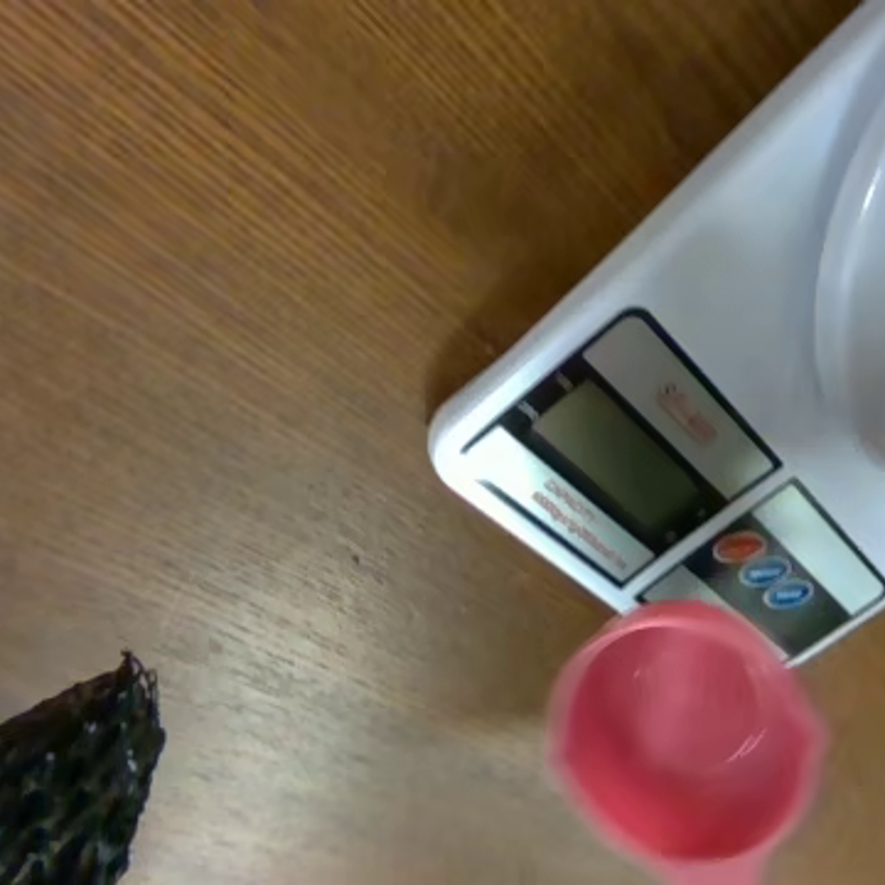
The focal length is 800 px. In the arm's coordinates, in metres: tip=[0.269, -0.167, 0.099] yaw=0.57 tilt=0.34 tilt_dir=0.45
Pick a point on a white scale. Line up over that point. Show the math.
White scale: at (716, 438)
Going straight down, the gripper lands at: (386, 373)
Offset right in the image ≈ 0.077 m
Offset up in the image ≈ -0.019 m
Image right, in the arm's axes = (cos(yaw), sin(yaw)) = (cos(0.57), sin(0.57)) = (0.842, 0.540)
Image up, in the arm's axes = (-sin(yaw), cos(yaw)) = (-0.540, 0.842)
Move = offset right × image right + offset up × image up = 0.077 × (0.842, 0.540) + (-0.019) × (-0.540, 0.842) = (0.075, 0.026) m
Target = tip + move = (0.269, -0.167) + (0.075, 0.026) = (0.344, -0.141) m
Distance to move = √(0.075² + 0.026²) = 0.079 m
Already lined up (within 0.02 m)? 0.079 ≥ 0.02, so no
